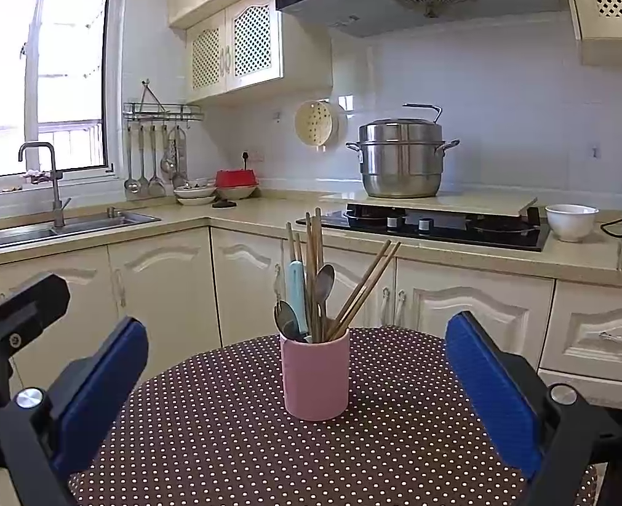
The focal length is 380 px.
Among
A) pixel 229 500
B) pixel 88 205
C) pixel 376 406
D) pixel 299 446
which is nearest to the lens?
pixel 229 500

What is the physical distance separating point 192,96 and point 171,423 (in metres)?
1.83

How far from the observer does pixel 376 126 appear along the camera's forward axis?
3.663ft

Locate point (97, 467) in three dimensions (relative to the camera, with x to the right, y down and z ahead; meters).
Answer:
(-0.224, 0.240, 0.313)

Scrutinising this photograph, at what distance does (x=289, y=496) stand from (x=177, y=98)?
1985 millimetres

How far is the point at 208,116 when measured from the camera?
6.538 feet

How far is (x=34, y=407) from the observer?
0.210 ft

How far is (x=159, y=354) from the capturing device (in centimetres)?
136.5

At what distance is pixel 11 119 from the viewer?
4.204 ft

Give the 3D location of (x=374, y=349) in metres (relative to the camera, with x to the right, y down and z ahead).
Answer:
(0.101, 0.156, 0.589)

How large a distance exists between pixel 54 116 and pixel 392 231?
164.2cm

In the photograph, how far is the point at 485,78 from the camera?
1.17m

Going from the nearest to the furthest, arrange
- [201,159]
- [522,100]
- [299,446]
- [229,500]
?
[229,500] → [299,446] → [522,100] → [201,159]

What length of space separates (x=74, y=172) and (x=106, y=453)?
1618 millimetres

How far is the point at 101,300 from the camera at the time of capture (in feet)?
3.77

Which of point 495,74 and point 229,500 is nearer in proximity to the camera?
point 229,500

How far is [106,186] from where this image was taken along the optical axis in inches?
64.66

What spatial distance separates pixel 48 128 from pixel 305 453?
183.6 cm

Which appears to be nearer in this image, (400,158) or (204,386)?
(204,386)

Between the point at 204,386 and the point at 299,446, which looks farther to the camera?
the point at 204,386

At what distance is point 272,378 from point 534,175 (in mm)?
1131

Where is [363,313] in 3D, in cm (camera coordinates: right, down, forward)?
(14.7, 17.0, 105.2)

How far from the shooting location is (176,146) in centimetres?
188.0
